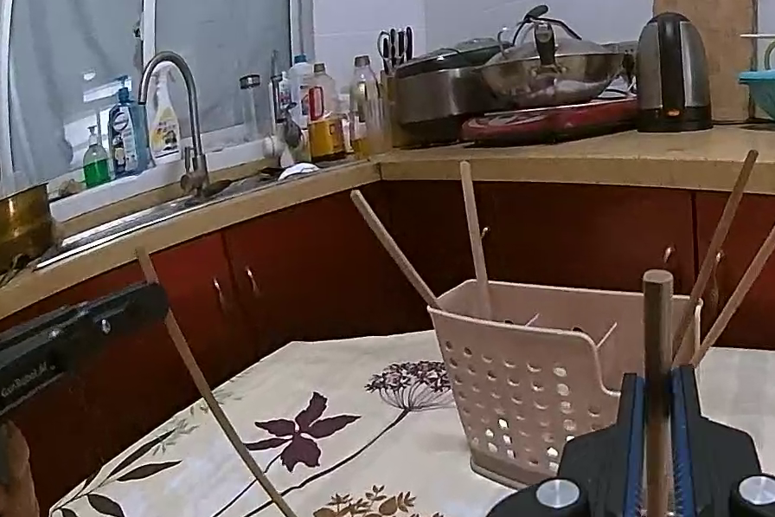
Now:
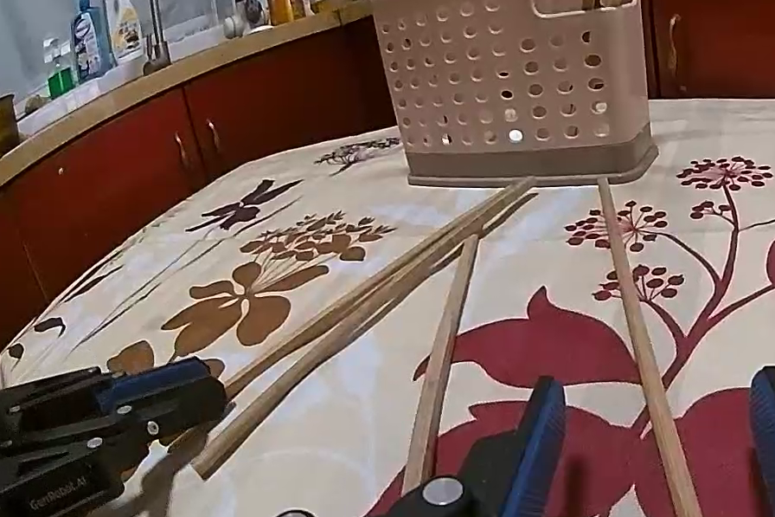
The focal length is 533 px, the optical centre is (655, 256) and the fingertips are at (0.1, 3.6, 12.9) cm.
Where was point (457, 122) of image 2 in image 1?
[523, 447]
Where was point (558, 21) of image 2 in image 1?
[623, 398]
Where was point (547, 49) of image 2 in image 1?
[610, 416]
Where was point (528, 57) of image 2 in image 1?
[593, 420]
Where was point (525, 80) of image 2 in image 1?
[590, 435]
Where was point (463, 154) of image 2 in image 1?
[528, 470]
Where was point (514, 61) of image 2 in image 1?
[580, 420]
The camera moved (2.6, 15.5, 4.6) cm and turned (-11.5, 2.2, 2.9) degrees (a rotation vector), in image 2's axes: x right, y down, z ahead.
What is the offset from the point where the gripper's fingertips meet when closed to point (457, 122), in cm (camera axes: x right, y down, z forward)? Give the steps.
Match in image 1: (523, 447)
Lens distortion: too large to triangulate
Depth ≈ 32.5 cm
Right of the camera ≈ -13.0 cm
Down from the camera ≈ -8.8 cm
From the fingertips = (right, down, depth) − fingertips = (-13.0, -8.8, 32.5) − (0.1, 3.6, 12.9) = (-13.1, -12.4, 19.6) cm
Between the fingers? no
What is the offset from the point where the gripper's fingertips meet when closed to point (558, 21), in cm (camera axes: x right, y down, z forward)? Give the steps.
Match in image 1: (623, 398)
Lens distortion: too large to triangulate
Depth ≈ 27.5 cm
Right of the camera ≈ -5.5 cm
Down from the camera ≈ -13.2 cm
From the fingertips = (right, down, depth) − fingertips = (-5.5, -13.2, 27.5) − (0.1, 3.6, 12.9) = (-5.6, -16.8, 14.6) cm
Between the fingers? no
